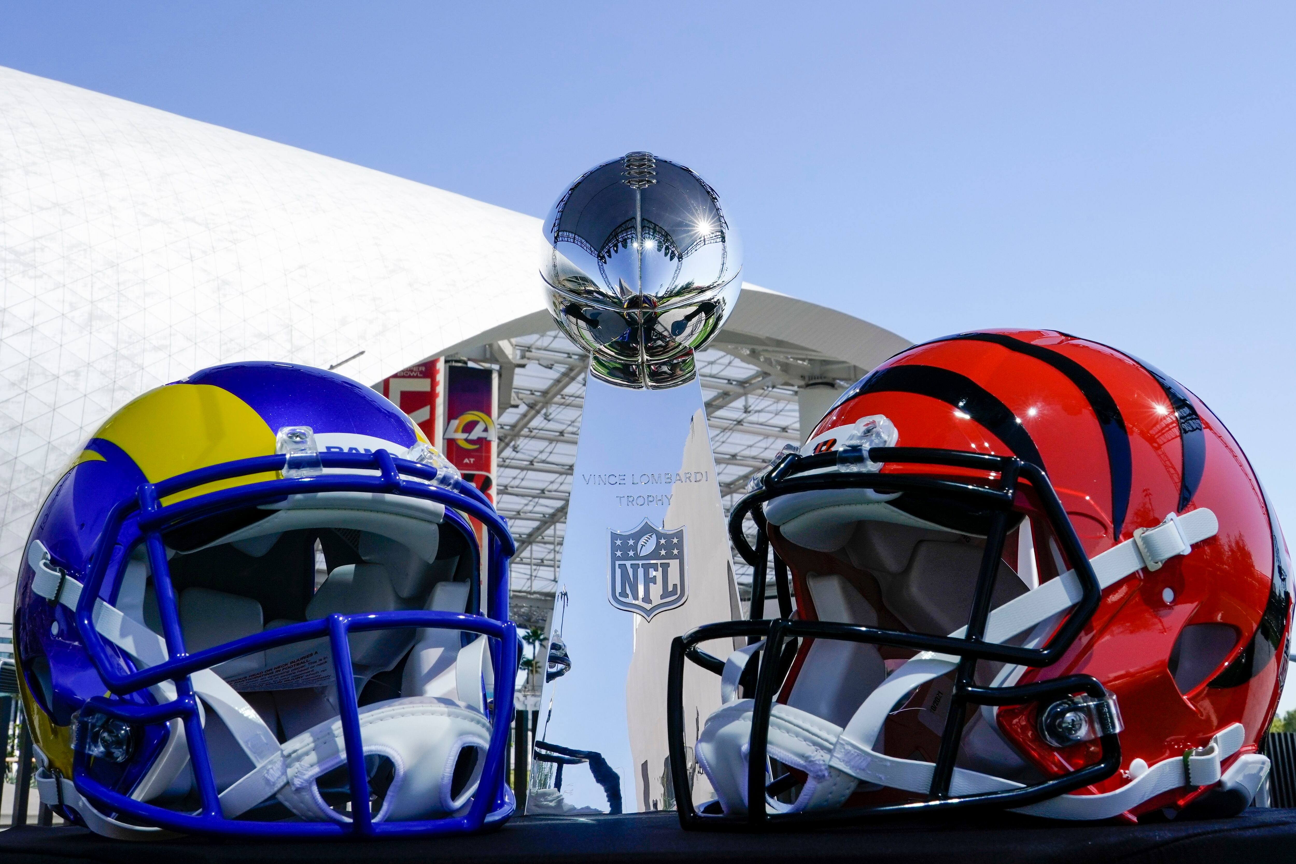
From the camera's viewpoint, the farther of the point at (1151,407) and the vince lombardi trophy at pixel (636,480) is the vince lombardi trophy at pixel (636,480).
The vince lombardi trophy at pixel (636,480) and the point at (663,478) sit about 0.02 m from each other.
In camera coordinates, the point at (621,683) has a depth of 1.29 m.
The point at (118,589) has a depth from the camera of 1.00 m.
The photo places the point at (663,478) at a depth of 1.33 m.
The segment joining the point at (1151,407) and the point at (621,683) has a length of 0.46 m.
